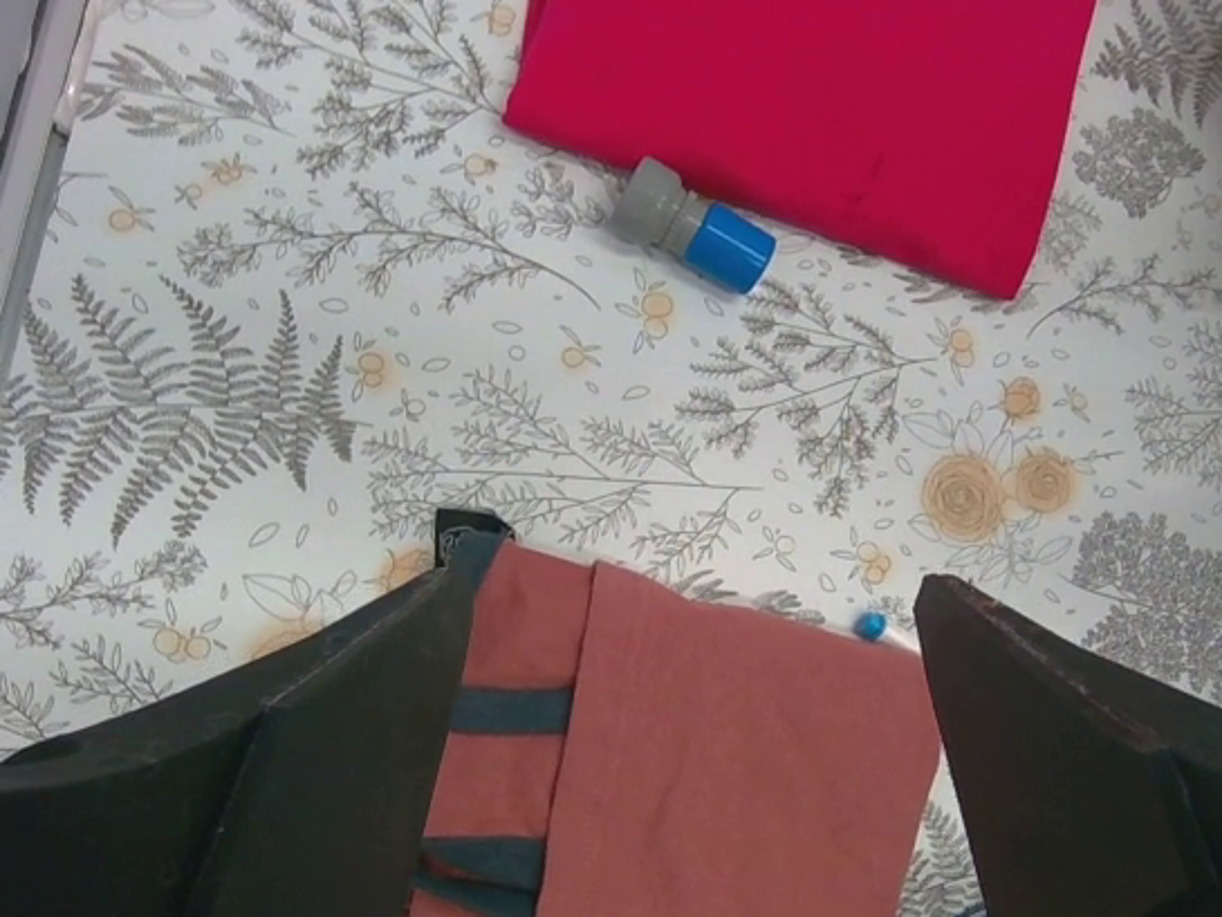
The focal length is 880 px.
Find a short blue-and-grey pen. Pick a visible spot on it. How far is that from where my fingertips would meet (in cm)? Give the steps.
Where the fingertips would meet: pixel (691, 592), depth ≈ 14.9 cm
Short blue-and-grey pen: pixel (696, 227), depth ≈ 35.1 cm
Ahead = object depth − fingertip depth = 35.1 − 14.9 = 20.2 cm
Right of the fingertips ≈ 0.0 cm
Down from the fingertips ≈ -12.1 cm
Straight-line distance = √(ahead² + right² + down²) = √(20.2² + 0.0² + (-12.1)²) = 23.5 cm
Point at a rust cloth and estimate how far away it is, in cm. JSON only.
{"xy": [673, 803], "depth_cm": 32.2}
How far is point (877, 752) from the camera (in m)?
0.340
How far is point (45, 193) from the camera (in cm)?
32.8
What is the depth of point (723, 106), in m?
0.370
